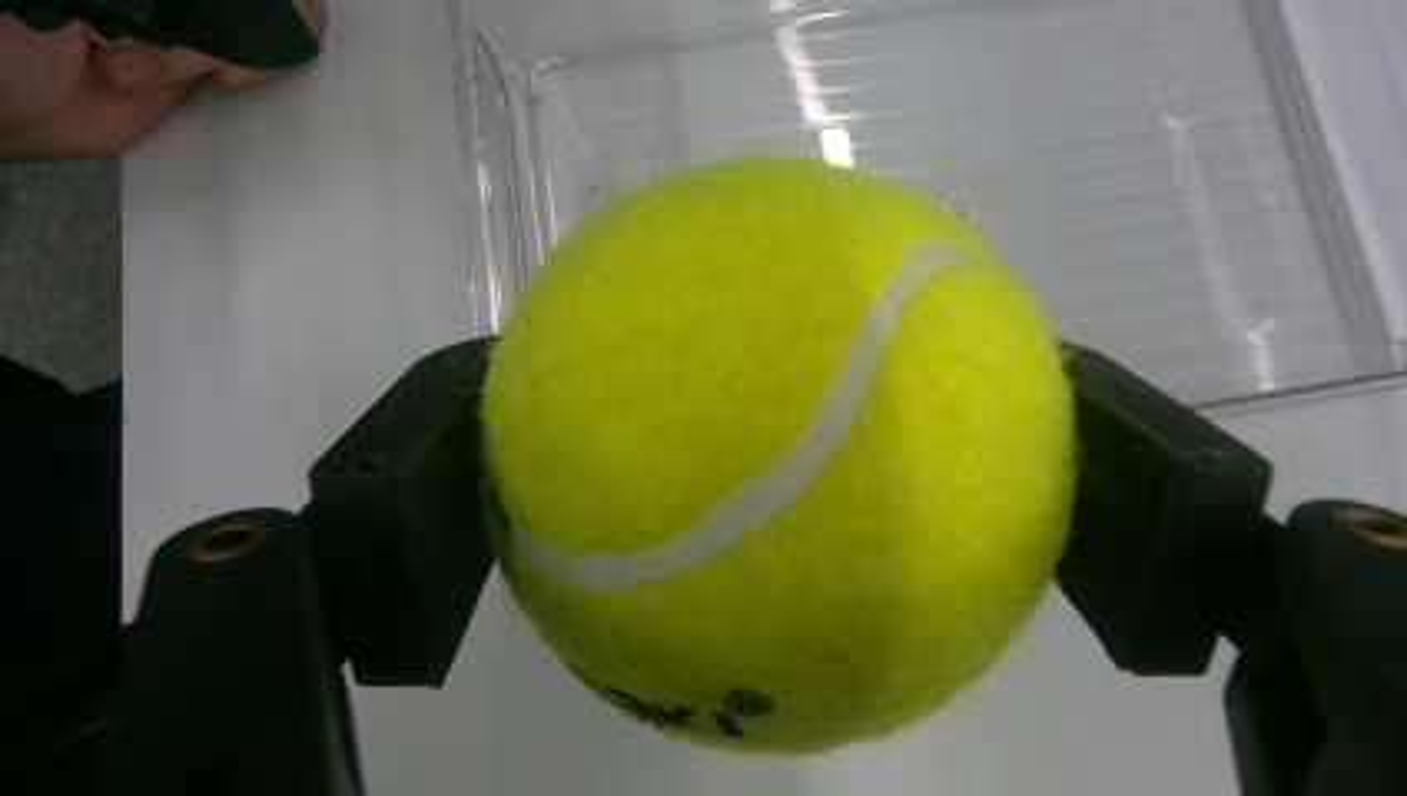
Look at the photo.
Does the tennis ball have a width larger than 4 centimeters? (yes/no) yes
